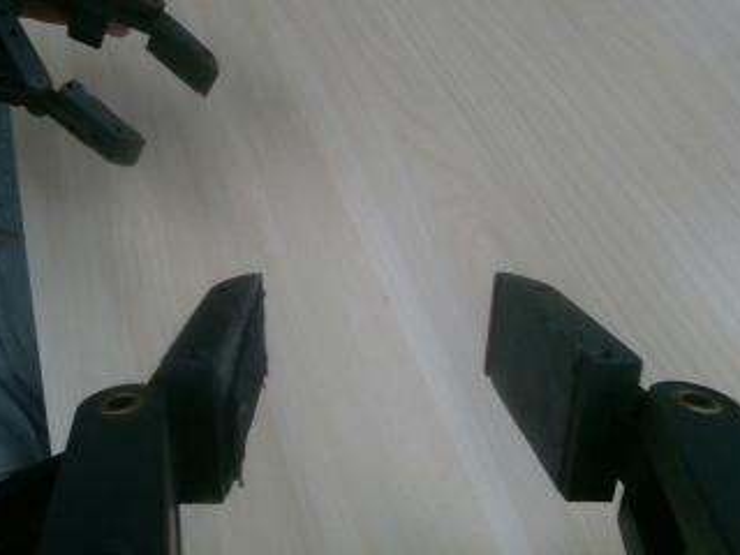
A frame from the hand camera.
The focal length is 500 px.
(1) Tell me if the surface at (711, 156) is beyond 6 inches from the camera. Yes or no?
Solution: Yes
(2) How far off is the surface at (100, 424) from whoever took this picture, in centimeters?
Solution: 6.0
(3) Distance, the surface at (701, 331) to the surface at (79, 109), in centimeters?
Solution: 33.7
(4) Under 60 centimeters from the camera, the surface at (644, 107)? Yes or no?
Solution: Yes
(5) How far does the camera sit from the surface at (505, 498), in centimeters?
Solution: 24.5
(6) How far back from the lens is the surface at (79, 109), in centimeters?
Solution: 21.0
